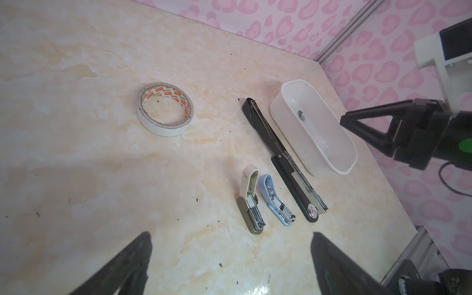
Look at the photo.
Input: Treating the picture as a map oriented with south at the top, which is further south: the long black stapler or the tape roll?
Output: The tape roll.
Input: From the camera's view, which side of the long black stapler should you push, left or right, to slide it away from the tape roll?
Output: Left.
Input: If the robot exchanged the positions of the tape roll and the long black stapler, would the tape roll appear on the right or left of the long black stapler?
Output: Right.
Input: If fog creeps into the image from the bottom edge, which of the long black stapler or the tape roll is swallowed first?
Output: The long black stapler.
